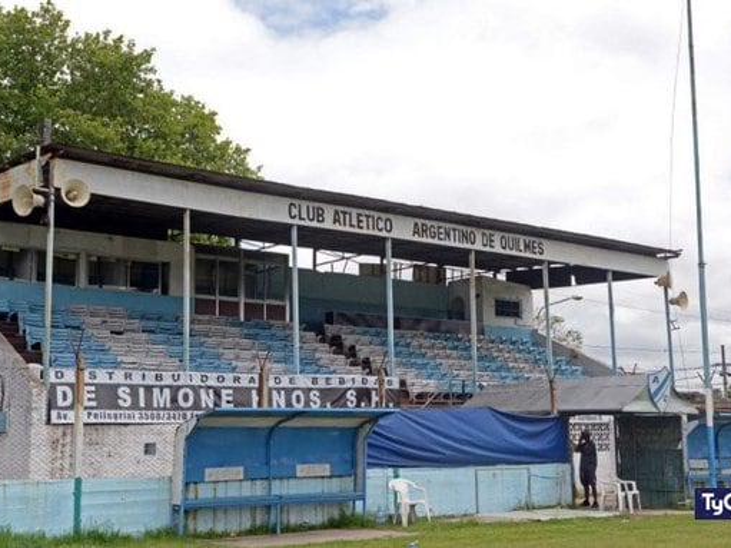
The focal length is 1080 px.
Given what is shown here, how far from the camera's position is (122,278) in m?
34.1

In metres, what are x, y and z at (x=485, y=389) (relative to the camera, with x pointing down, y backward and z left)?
(3.18, -29.62, -3.30)

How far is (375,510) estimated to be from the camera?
2219 centimetres

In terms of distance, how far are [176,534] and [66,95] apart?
25.5 metres

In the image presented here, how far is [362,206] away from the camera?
33.7m

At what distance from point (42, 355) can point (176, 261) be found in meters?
8.77

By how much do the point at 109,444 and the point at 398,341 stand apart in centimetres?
1573

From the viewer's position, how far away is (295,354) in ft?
98.7

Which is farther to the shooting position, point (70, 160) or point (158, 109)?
point (158, 109)

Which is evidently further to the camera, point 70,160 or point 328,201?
point 328,201

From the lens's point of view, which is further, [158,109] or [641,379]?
[158,109]

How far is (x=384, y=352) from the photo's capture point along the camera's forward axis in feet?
121

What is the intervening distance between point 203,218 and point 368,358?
749 cm

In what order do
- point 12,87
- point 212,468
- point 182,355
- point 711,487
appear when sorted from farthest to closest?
point 12,87
point 182,355
point 711,487
point 212,468

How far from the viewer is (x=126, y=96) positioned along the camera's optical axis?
4181 cm

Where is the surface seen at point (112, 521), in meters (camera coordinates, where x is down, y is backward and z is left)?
(4.20, -18.33, 4.30)

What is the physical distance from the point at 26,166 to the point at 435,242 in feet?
45.7

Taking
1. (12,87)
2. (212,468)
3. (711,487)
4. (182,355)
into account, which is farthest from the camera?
(12,87)

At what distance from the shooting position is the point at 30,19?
40709mm

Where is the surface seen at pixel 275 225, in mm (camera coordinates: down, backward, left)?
(-1509, -33491, 2796)

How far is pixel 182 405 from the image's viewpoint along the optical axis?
26.9 meters

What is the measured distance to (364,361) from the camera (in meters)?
36.1

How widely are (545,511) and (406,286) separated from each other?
67.4ft
